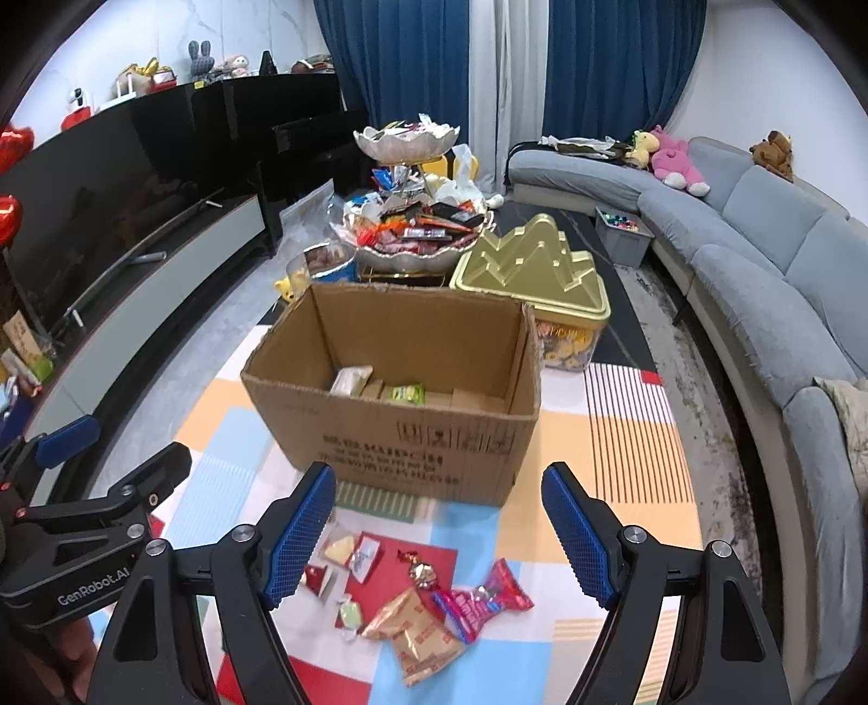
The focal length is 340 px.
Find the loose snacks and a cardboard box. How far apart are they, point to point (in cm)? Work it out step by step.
Loose snacks: at (413, 624), depth ≈ 21.0 cm
Cardboard box: at (402, 434), depth ≈ 23.9 cm
Offset in the image plane ≈ 15.4 cm
Depth offset = 23.9 − 21.0 = 2.9 cm
Distance = √(offset in the image plane² + depth offset²) = √(15.4² + 2.9²) = 15.7 cm
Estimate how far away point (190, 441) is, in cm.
36.7
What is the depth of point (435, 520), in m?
0.310
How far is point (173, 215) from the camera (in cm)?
111.4
